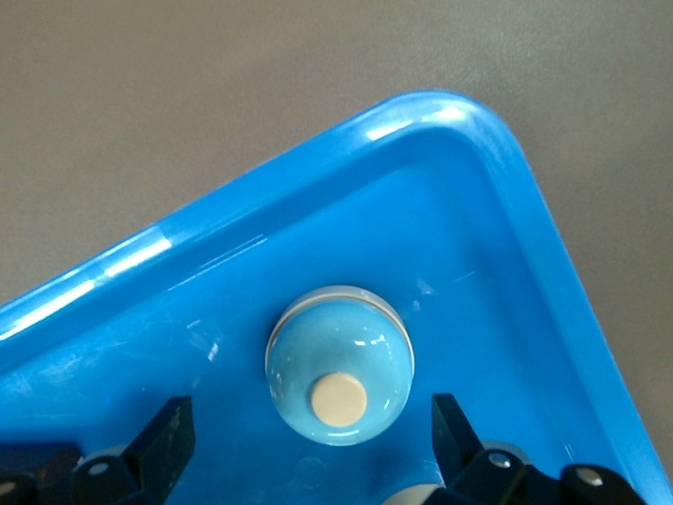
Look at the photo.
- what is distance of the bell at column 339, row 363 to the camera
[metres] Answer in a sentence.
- The bell at column 339, row 363 appears at a camera distance of 0.149 metres.
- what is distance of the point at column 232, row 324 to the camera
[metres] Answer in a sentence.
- The point at column 232, row 324 appears at a camera distance of 0.186 metres.
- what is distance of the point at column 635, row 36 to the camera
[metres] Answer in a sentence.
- The point at column 635, row 36 appears at a camera distance of 0.167 metres.
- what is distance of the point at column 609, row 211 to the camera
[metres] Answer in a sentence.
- The point at column 609, row 211 appears at a camera distance of 0.177 metres.
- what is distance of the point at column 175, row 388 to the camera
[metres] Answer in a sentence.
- The point at column 175, row 388 appears at a camera distance of 0.191 metres.
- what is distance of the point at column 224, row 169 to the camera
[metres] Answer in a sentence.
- The point at column 224, row 169 appears at a camera distance of 0.179 metres.
